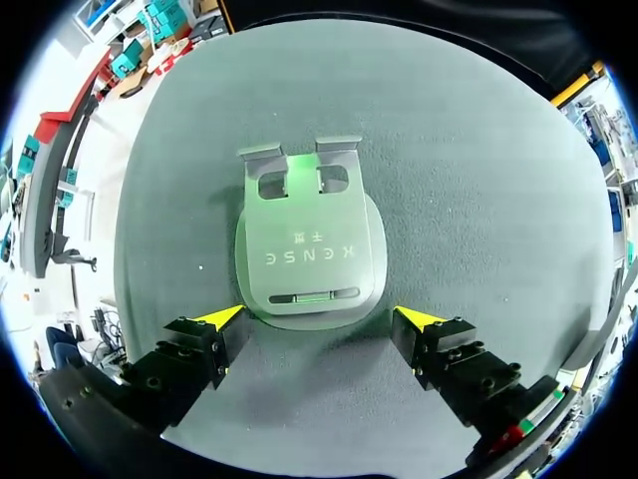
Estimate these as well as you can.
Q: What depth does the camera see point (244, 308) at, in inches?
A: 4.1 in or so.
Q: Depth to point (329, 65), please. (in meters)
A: 0.130 m from the camera.
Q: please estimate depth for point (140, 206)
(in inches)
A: Roughly 4.6 in.
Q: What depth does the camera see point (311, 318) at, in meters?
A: 0.109 m from the camera.
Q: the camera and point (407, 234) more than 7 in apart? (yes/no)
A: No
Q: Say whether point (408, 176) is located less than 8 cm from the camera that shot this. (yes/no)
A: No
